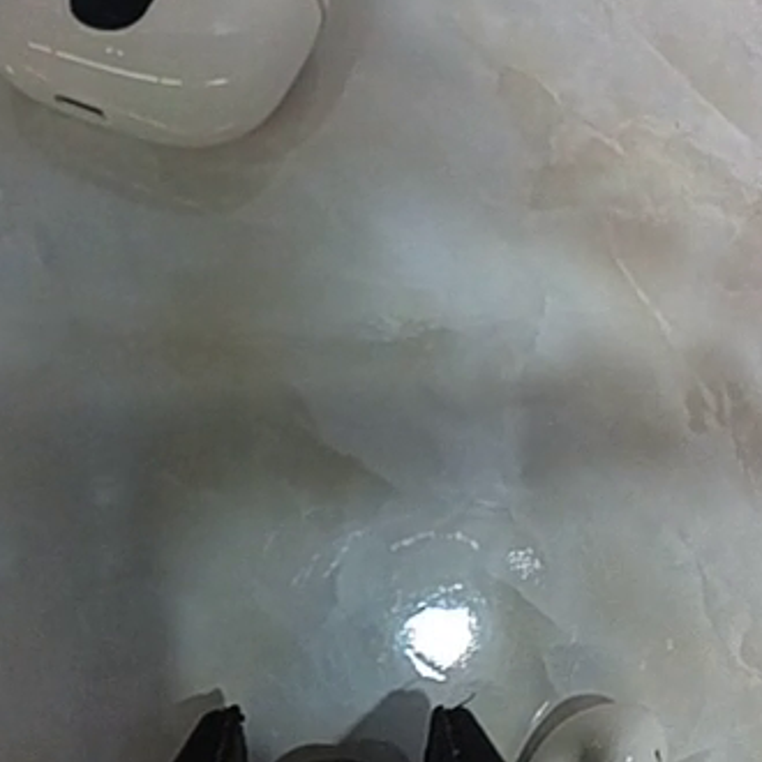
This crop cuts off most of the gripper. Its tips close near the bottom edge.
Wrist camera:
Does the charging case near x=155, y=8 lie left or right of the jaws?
Left for the charging case near x=155, y=8.
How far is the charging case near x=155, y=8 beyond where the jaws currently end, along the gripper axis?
I'd say 0.051 m.
